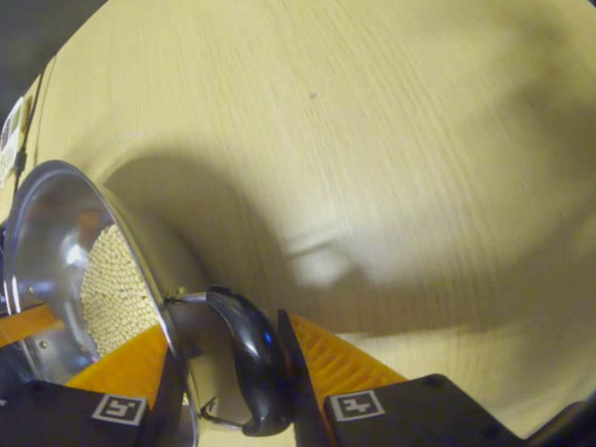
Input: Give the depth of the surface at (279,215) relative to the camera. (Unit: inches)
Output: 6.8 inches.
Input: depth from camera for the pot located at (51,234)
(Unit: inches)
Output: 8.2 inches.
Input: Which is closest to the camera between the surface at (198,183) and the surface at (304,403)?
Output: The surface at (304,403).
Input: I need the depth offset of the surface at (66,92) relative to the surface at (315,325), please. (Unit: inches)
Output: 6.1 inches.
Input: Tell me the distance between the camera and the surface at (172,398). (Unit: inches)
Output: 3.2 inches.
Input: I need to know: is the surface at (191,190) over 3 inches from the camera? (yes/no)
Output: Yes.
